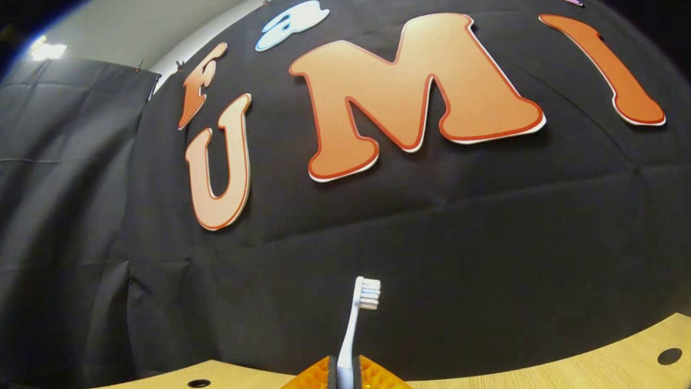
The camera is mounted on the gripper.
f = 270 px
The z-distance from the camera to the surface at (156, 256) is 599 mm.
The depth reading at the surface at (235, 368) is 455 mm.
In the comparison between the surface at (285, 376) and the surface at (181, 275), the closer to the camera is the surface at (285, 376).
